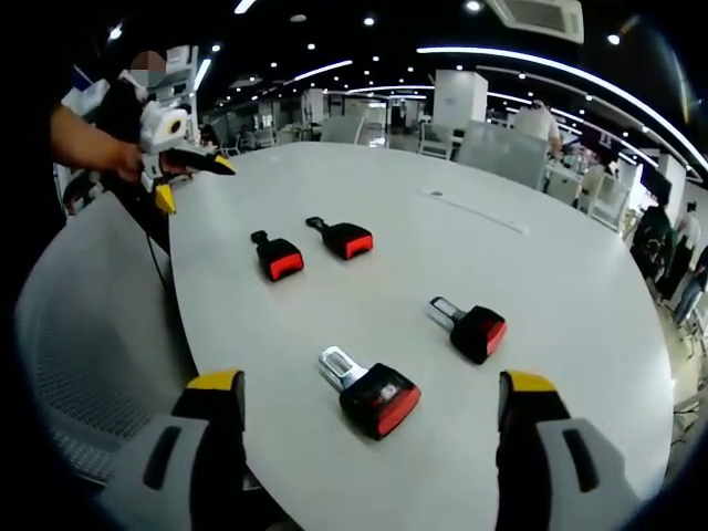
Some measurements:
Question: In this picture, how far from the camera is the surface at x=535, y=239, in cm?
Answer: It's about 40.7 centimeters away.

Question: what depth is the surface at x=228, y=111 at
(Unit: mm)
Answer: It's roughly 4624 millimeters from the lens.

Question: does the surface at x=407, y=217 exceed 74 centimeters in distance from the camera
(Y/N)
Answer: N

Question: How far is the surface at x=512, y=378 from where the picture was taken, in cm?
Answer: 8.6 centimeters from the camera.

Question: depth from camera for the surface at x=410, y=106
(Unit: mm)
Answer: 5241 millimeters from the camera.

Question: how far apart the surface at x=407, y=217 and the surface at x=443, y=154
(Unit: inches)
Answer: Approximately 121.5 inches.

